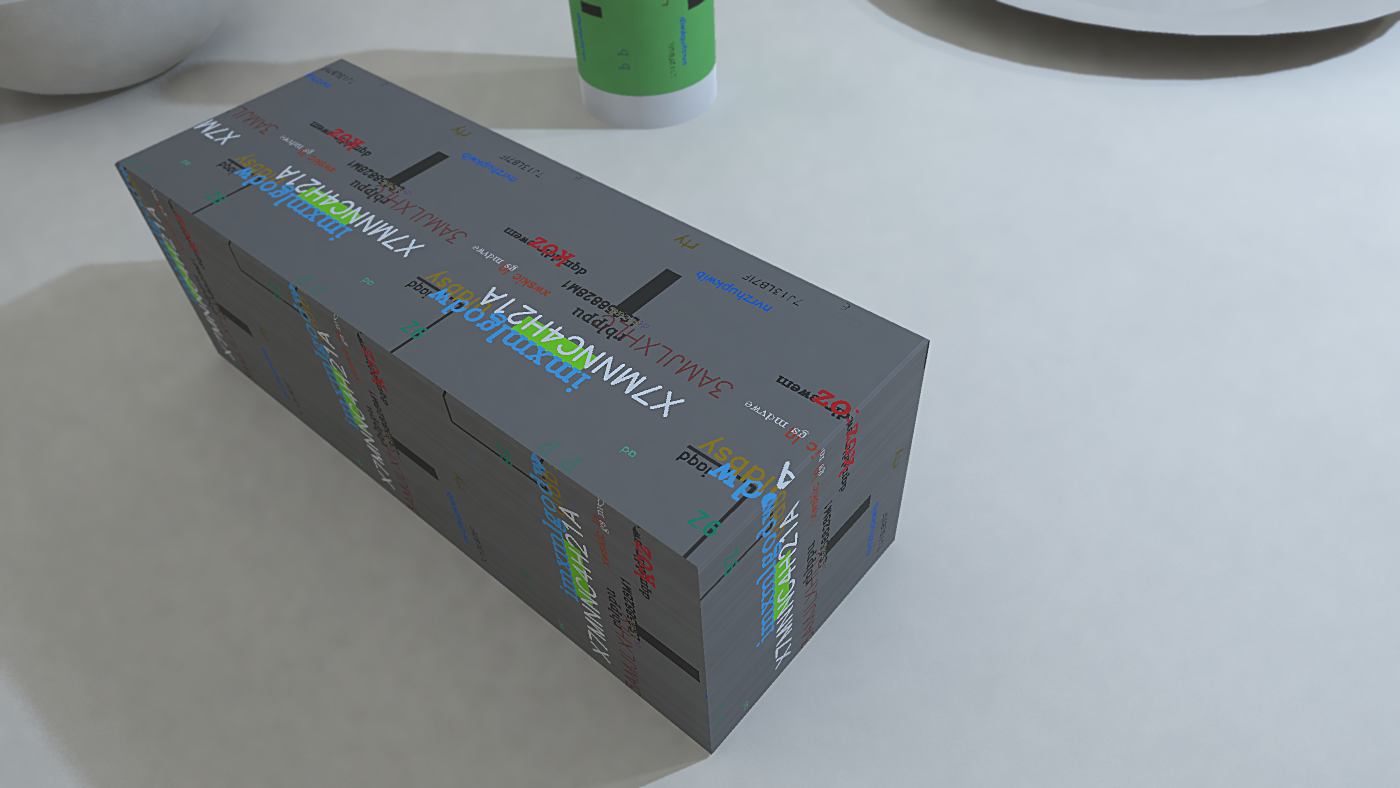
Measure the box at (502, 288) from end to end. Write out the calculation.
True size ~ 21.7 cm
Edge pixels: (263, 94), (859, 579)
Size in the image = sqrt((859 - 263)**2 + (579 - 94)**2) = 768 px
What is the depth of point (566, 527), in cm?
19.0
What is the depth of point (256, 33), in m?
0.476
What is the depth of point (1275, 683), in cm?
21.9
